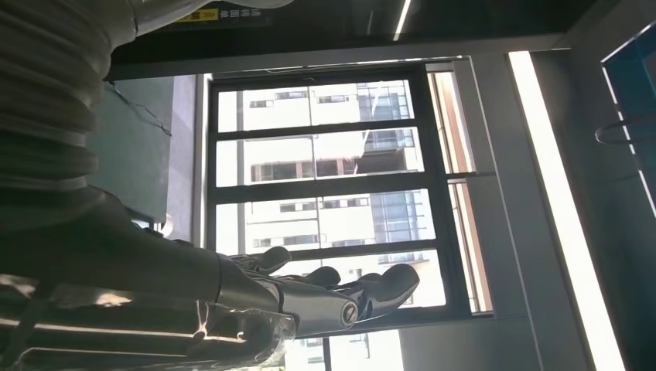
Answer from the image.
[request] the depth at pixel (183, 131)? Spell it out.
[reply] two hundred forty-eight centimetres
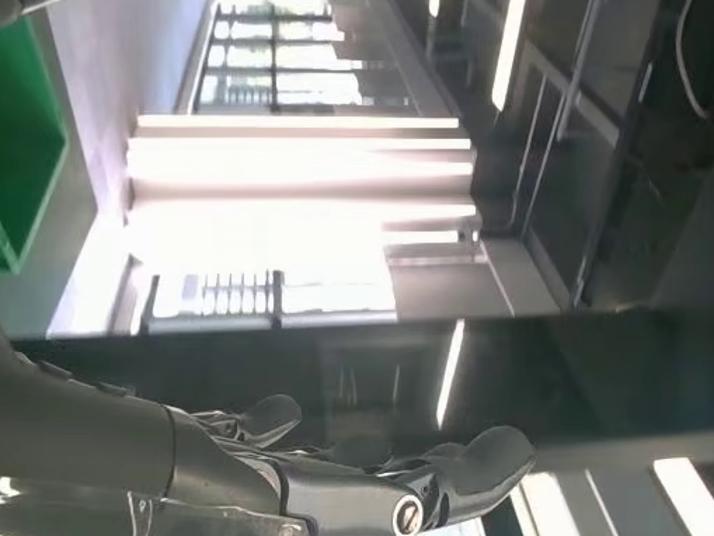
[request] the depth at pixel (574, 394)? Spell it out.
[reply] forty-six centimetres
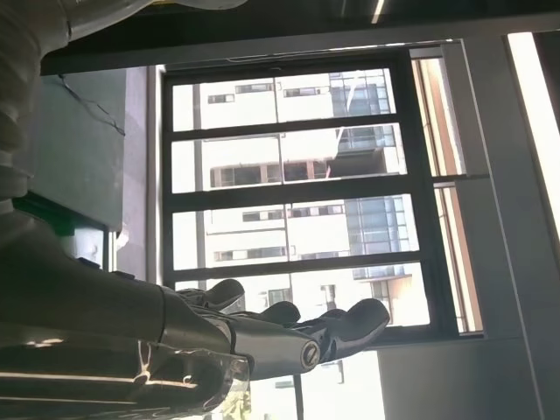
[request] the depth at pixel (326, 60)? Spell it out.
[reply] two hundred ninety-one centimetres
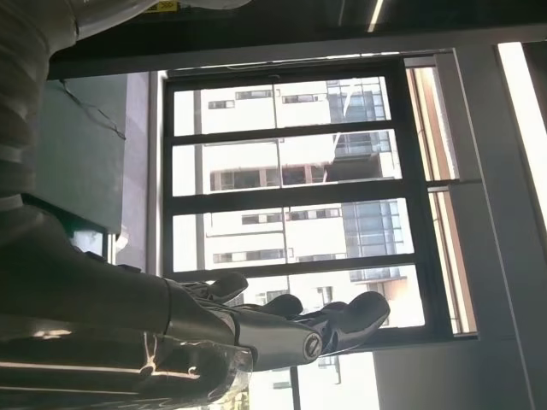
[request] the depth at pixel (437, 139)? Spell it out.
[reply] two hundred seventy-three centimetres
